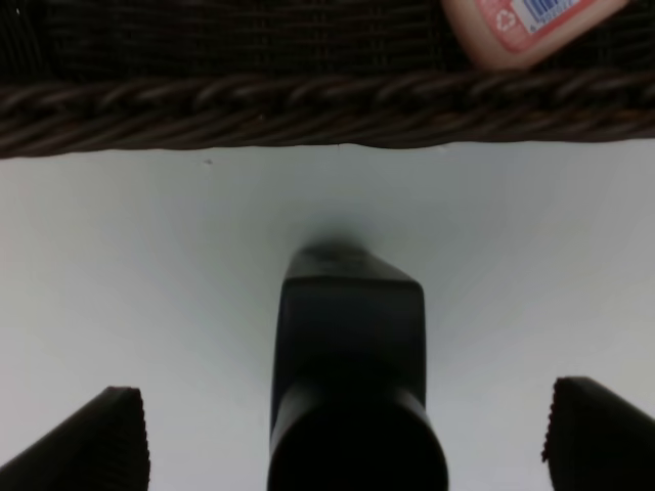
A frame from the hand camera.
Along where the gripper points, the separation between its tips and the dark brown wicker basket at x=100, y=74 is 11 cm.
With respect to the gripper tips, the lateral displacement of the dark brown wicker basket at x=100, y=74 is 8 cm left.
